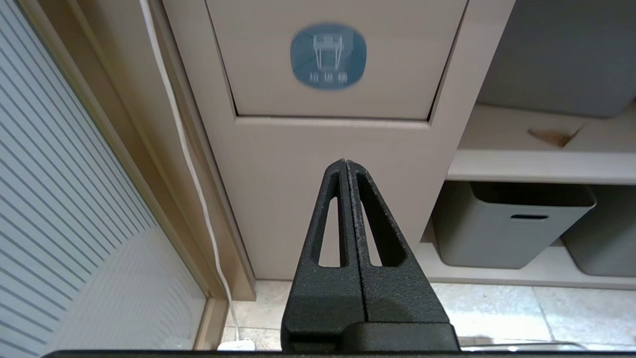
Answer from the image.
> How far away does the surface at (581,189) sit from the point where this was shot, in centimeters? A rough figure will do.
71 centimeters.
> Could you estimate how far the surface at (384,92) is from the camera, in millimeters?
463 millimeters.
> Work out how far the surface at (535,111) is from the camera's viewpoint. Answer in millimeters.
700 millimeters.
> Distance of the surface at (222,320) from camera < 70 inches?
Yes.
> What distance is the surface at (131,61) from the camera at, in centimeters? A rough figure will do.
37 centimeters.
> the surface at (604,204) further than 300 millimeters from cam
Yes.
